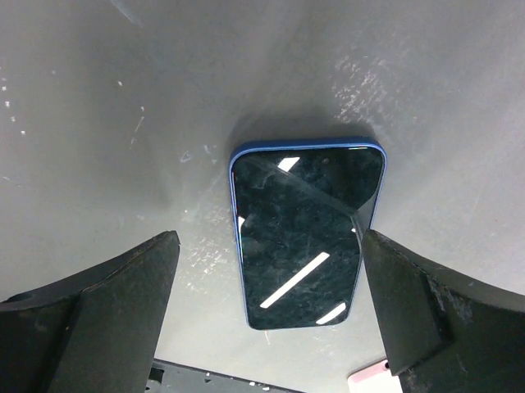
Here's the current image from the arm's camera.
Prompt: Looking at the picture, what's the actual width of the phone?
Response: Just about 6.8cm.

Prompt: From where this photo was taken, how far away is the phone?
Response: 16.8cm.

